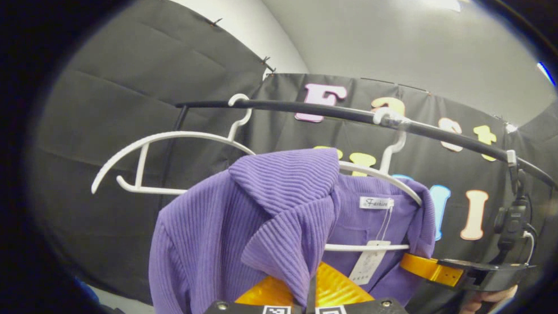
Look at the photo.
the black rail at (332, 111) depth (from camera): 240 mm
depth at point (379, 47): 1818 mm
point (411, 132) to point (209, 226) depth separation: 68 mm
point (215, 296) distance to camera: 103 mm
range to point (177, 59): 778 mm
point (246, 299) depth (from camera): 71 mm
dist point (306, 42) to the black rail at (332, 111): 2876 mm
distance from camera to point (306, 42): 2294 mm
